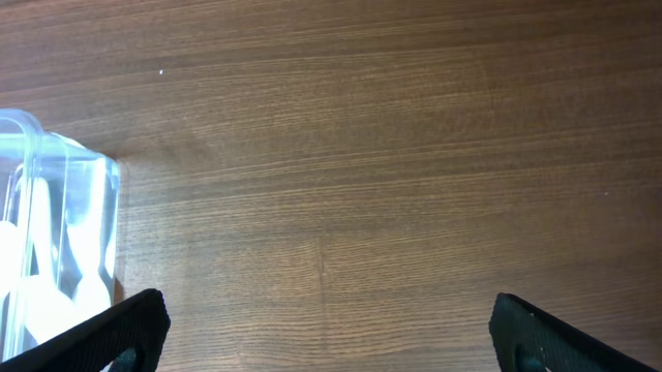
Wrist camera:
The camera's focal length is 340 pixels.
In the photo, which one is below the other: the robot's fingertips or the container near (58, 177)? The robot's fingertips
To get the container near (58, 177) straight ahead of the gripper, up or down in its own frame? Down
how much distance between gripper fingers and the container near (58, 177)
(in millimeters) Approx. 334 millimetres
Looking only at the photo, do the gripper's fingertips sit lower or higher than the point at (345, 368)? Higher
